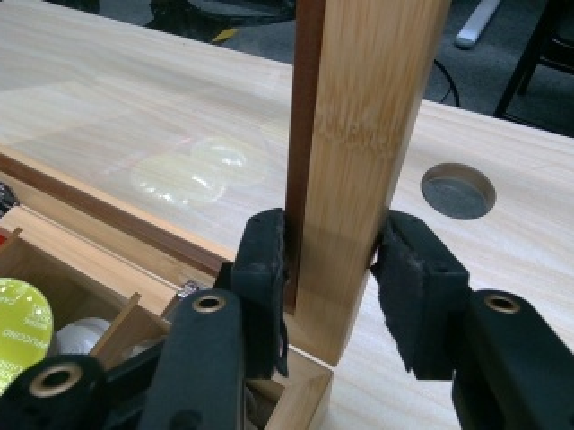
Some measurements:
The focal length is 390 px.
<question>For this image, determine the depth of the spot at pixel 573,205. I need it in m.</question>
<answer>0.253</answer>
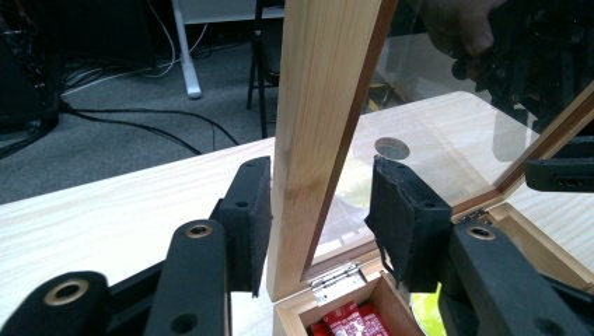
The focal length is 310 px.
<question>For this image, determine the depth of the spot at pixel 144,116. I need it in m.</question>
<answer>1.481</answer>
